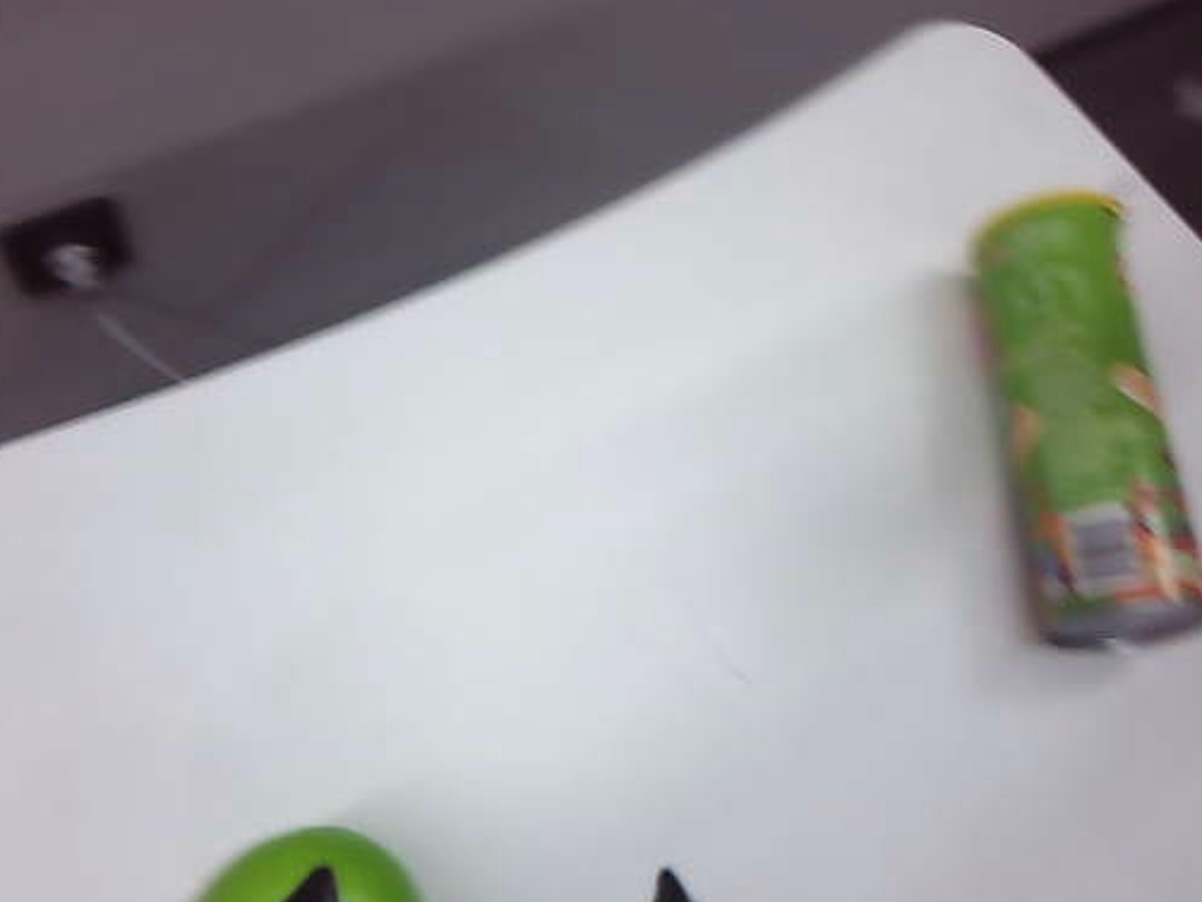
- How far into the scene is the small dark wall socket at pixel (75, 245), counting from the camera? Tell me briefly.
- Maybe 34.9 inches.
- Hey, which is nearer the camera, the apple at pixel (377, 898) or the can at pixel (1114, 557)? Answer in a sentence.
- The apple is nearer.
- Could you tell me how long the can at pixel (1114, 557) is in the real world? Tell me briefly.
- 8.4 inches end to end.
